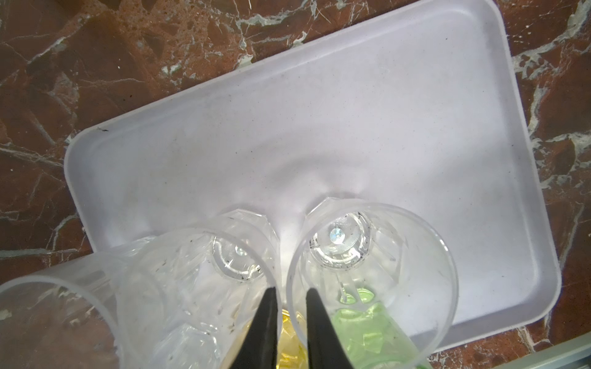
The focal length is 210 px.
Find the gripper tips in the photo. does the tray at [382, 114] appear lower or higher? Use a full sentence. The tray at [382, 114] is higher in the photo.
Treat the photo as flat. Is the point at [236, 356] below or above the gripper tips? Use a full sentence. In the photo, the point at [236, 356] is below the gripper tips.
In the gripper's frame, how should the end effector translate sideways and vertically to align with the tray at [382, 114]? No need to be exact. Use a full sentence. To line the gripper up with the tray at [382, 114] in its own frame, it should move 3 inches to the right and 2 inches up.
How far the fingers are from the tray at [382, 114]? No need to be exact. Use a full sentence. Right now, the tray at [382, 114] is 6 inches from the gripper tips.
